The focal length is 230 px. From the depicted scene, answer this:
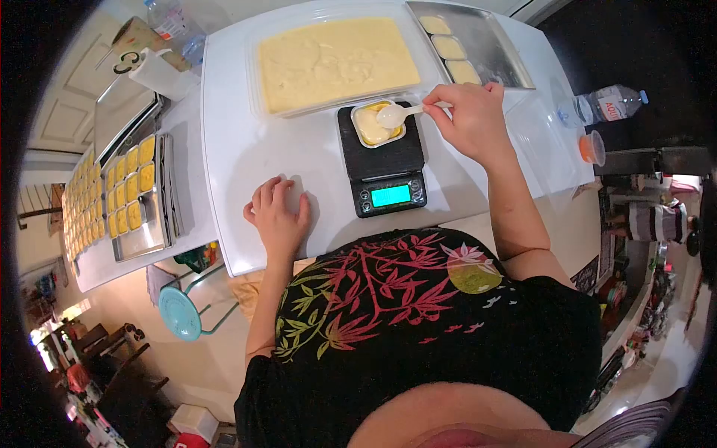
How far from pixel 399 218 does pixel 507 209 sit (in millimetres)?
194

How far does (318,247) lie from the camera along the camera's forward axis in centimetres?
40.2

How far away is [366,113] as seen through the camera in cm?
32.2

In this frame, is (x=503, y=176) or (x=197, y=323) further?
(x=197, y=323)

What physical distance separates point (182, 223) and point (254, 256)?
11.15 inches

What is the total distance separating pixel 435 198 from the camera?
1.360 feet

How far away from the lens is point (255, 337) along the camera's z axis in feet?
1.055

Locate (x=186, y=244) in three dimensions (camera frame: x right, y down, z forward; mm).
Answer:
(-470, 30, 462)

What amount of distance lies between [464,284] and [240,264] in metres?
0.392

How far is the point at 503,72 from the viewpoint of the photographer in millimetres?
396

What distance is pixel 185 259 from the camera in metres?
0.835

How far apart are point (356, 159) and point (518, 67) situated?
0.543 meters

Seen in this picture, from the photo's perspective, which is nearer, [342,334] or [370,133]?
[342,334]

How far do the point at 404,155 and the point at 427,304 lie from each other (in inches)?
10.48

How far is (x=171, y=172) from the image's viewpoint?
1.382 ft

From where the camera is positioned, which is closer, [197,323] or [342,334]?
[342,334]

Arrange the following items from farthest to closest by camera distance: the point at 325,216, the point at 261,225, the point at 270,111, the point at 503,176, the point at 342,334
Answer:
the point at 325,216 → the point at 261,225 → the point at 270,111 → the point at 503,176 → the point at 342,334

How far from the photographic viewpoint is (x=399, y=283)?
22.4 centimetres

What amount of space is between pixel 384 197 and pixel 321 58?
10.57 inches

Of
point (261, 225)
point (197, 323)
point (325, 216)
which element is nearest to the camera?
point (261, 225)

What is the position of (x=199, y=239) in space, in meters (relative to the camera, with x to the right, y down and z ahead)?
(-0.424, 0.019, 0.468)

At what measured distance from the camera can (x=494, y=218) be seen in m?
0.292

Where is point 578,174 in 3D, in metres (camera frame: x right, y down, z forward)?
(0.635, -0.174, 0.451)
